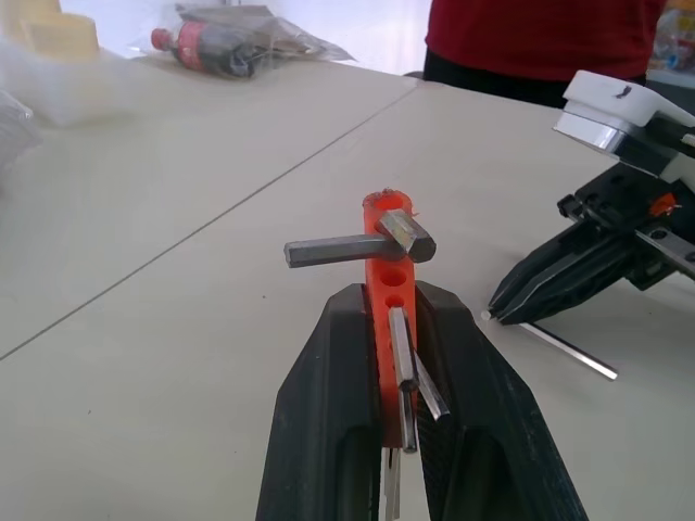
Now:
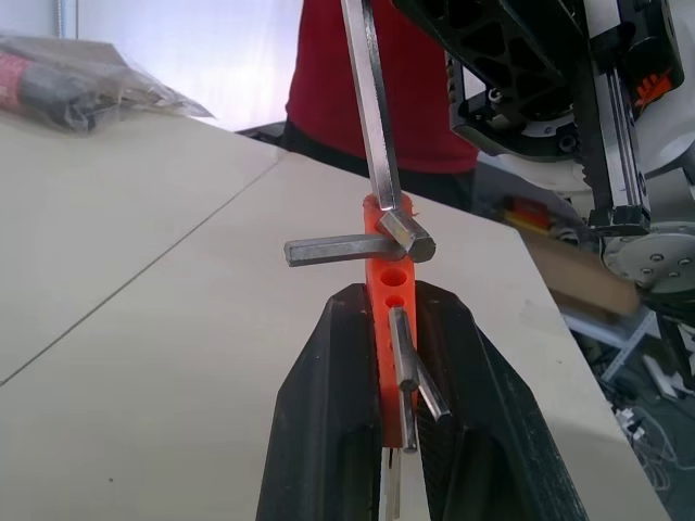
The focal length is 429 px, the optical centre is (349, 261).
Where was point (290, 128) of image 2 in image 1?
[430, 58]
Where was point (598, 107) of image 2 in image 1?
moved
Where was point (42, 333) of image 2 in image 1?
[216, 207]
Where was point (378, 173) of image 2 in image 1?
moved
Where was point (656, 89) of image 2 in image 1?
moved
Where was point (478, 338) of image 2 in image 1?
on the gripper
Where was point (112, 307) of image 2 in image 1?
[265, 193]
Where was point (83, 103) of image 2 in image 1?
[243, 51]
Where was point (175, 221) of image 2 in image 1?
[316, 137]
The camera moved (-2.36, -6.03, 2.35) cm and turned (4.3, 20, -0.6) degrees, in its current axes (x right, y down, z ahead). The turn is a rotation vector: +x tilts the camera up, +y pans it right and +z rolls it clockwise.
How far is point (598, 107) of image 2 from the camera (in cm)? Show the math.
Match in image 1: it moved, so can't triangulate
Estimated depth: about 9.9 cm
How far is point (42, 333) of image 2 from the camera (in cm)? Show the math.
Match in image 1: (216, 207)
Lens distortion: small
Corrected for the turn = (216, 207) rotated by (-4.3, -20, 0.6) degrees = (26, 230)
Disparity in y = 230 - 333 = -103 px
Pixels from centre = 230 - 261 = -31 px
Depth = (focal length * move down - pixels from centre * move ahead) / disparity = (429 * (-6.03) - (-31) * 2.35) / (-103) = (-2586.87 - (-72.85)) / (-103) = -2514.02 / (-103) = 24.4 cm
